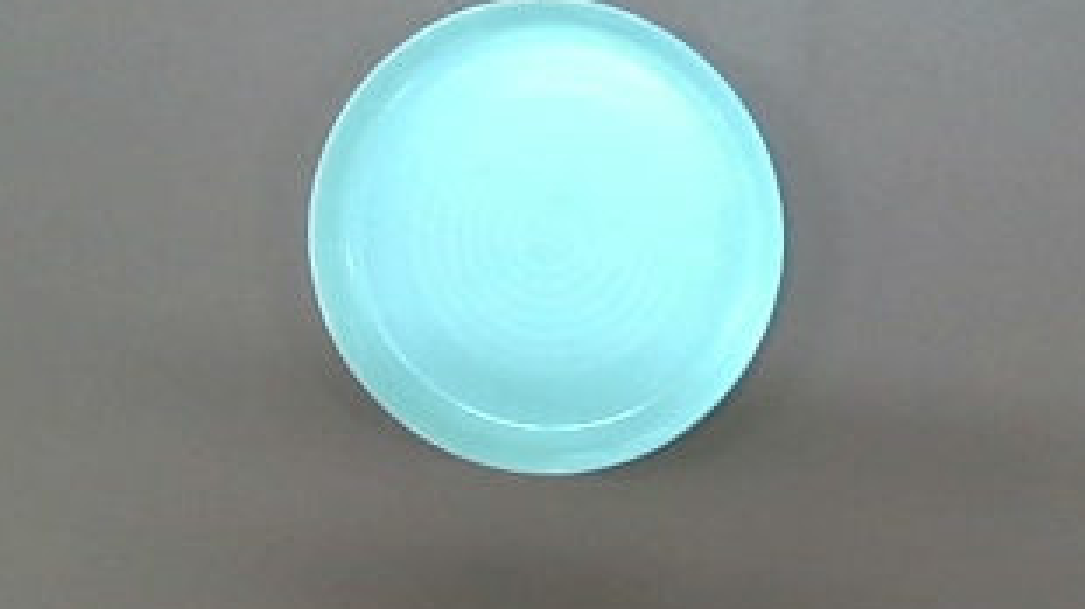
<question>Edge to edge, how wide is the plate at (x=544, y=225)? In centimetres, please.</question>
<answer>Just about 18.7 centimetres.</answer>
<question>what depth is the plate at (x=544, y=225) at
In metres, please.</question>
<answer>Roughly 0.539 metres from the viewpoint.</answer>
